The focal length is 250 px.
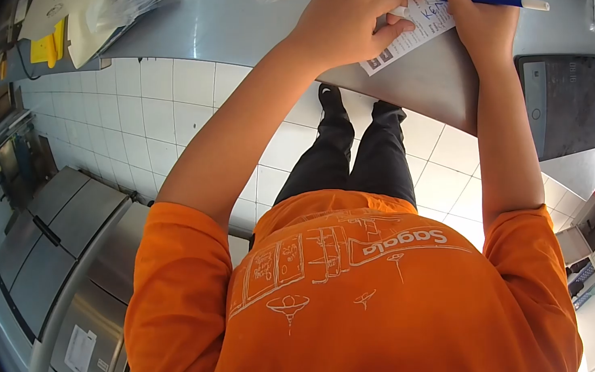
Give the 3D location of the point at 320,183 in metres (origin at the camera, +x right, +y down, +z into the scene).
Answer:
(0.060, -0.008, 0.662)

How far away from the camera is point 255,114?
0.710 feet

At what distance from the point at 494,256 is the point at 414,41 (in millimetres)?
265

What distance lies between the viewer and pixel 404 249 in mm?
188

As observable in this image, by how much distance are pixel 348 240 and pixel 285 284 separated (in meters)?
0.072

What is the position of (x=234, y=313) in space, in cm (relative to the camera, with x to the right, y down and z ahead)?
(-4.9, 9.1, 16.0)

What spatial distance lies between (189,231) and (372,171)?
1.638 feet

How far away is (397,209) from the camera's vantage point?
47.9 centimetres

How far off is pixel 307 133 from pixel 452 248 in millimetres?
1149

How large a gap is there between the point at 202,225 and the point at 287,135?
1.124m

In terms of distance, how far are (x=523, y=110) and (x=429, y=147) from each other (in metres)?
1.103

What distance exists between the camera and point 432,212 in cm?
133.6

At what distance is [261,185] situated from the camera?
151.3 cm

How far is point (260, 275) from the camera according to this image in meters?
0.183

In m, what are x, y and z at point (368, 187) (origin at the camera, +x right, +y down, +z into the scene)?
(0.163, 0.002, 0.554)

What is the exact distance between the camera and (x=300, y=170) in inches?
27.65

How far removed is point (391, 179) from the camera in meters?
0.550

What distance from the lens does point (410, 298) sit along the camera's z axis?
0.155 meters
